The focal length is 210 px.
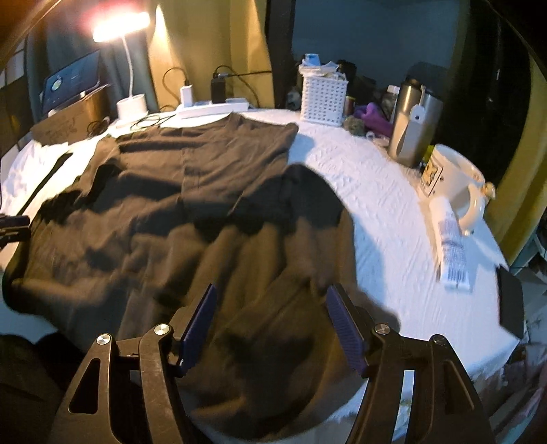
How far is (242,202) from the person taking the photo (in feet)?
0.660

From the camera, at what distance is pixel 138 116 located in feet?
1.489

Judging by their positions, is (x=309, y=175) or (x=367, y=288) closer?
(x=367, y=288)

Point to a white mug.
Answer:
[451, 174]

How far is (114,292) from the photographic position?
0.135 meters

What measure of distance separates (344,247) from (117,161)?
32.3cm

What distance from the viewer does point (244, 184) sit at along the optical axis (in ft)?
0.729

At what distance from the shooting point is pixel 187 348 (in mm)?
67

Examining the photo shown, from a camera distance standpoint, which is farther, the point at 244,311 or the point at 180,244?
the point at 180,244

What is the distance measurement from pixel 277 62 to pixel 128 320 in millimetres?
564

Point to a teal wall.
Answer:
(359, 41)

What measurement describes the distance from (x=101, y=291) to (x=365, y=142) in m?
0.479

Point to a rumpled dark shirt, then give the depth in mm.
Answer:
(178, 204), 201 mm

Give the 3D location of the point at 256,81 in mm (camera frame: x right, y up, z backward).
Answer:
(-37, 388, -431)

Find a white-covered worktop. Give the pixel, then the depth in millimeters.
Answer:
(386,218), 223 millimeters

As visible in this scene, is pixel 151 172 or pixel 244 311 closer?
pixel 244 311

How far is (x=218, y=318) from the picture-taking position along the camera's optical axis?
0.145 m

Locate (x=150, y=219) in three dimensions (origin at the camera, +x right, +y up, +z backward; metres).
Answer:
(-0.123, 0.015, -0.190)

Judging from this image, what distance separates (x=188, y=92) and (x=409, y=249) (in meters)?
0.563

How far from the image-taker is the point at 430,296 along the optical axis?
154 millimetres

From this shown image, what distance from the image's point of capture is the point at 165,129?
35.7 cm
